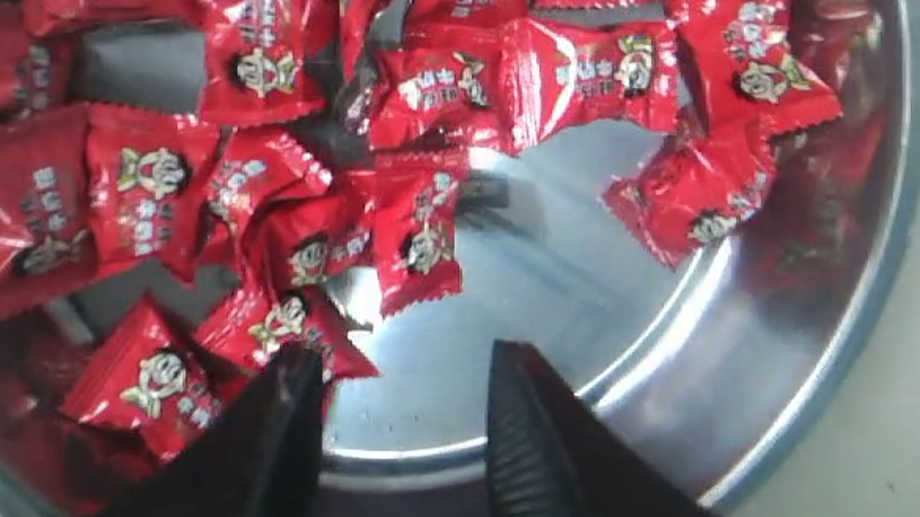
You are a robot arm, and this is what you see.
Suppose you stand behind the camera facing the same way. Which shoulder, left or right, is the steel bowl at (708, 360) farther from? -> left
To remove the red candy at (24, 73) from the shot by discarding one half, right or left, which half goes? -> left
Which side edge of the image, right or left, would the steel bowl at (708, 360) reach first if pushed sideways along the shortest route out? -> right
